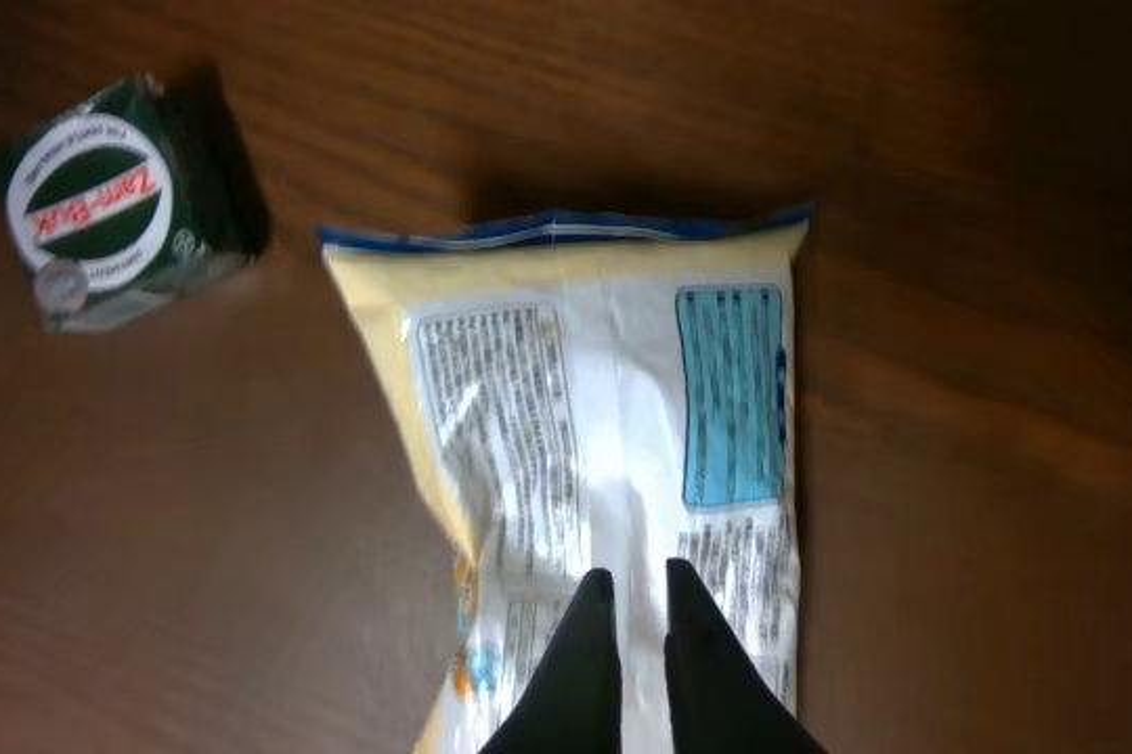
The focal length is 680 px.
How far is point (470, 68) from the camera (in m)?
0.224
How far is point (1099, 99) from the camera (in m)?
0.207
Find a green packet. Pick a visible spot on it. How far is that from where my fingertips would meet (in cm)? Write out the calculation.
Where the fingertips would meet: pixel (617, 624), depth ≈ 9.5 cm
Green packet: pixel (137, 218), depth ≈ 21.0 cm
Forward = object depth - fingertip depth = 21.0 - 9.5 = 11.5 cm
Right of the fingertips ≈ -15.0 cm
Down from the fingertips ≈ -8.3 cm
Distance = √(forward² + right² + down²) = √(11.5² + (-15.0)² + (-8.3)²) = 20.6 cm
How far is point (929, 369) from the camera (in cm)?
21.3
